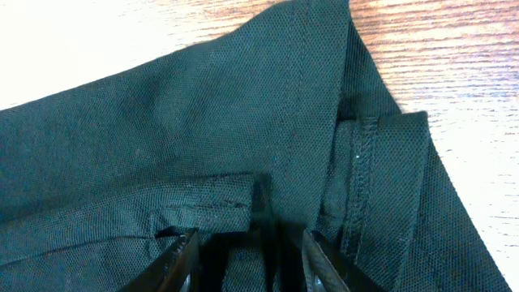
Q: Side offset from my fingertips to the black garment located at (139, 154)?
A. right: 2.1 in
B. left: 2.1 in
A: B.
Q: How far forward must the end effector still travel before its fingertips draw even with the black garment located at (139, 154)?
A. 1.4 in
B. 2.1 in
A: A.
